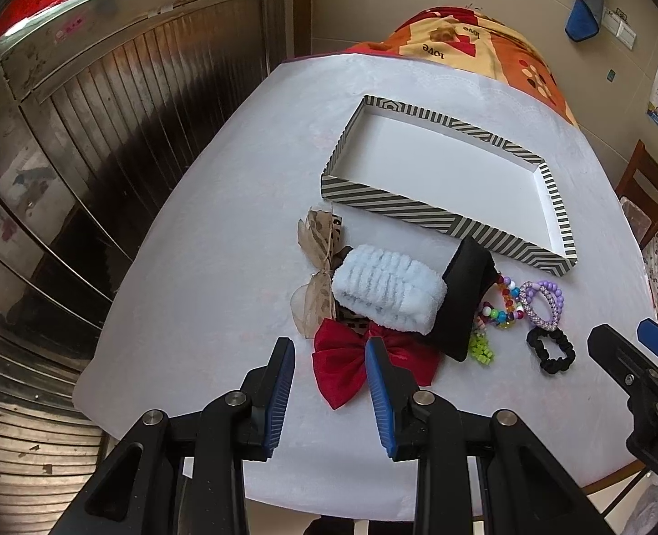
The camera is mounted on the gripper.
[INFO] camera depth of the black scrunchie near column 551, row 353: 0.225 meters
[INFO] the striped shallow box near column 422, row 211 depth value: 0.274 meters
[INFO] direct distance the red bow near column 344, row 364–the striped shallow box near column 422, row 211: 0.171 meters
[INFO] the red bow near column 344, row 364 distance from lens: 0.204 meters
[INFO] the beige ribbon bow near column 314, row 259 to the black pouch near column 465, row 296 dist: 0.132 meters
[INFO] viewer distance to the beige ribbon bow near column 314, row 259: 0.240 meters
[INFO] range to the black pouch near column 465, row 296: 0.211 meters
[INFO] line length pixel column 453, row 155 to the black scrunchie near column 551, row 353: 0.307 meters
